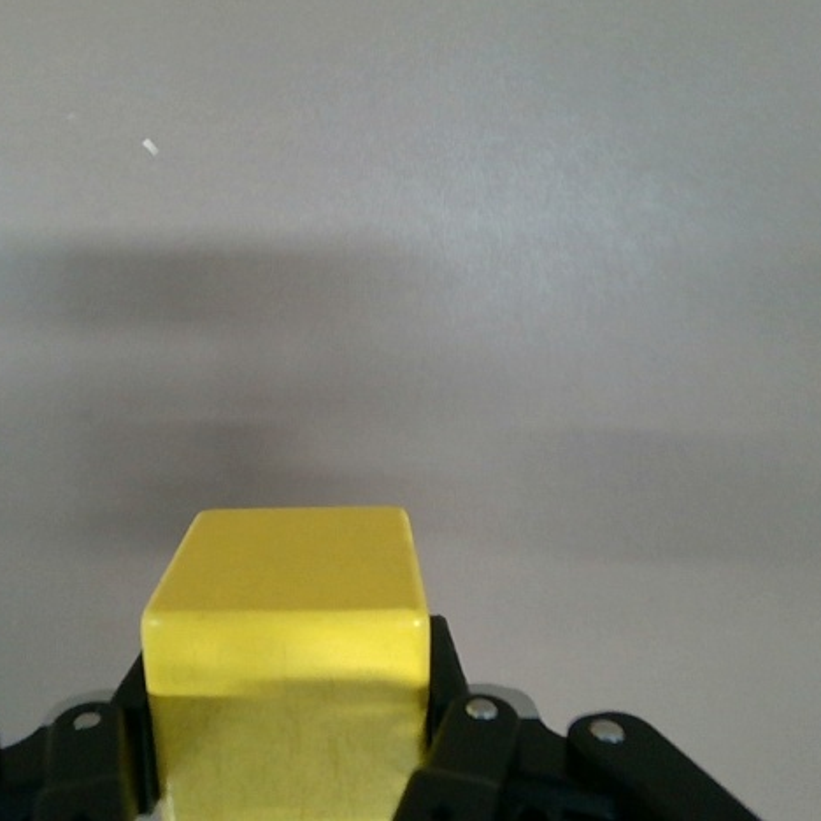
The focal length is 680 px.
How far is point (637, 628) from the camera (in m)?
0.287
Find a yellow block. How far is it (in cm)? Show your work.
Pixel: (285, 618)
Opposite edges: (144, 663), (428, 663)
Apparent span = 428 - 144 = 284 px
Real span ≈ 5.0 cm
Distance from the camera = focal length × real span / apparent span = 680 × 5.0 / 284 = 12.0 cm
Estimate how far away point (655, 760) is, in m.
0.099
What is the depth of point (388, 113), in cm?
24.7
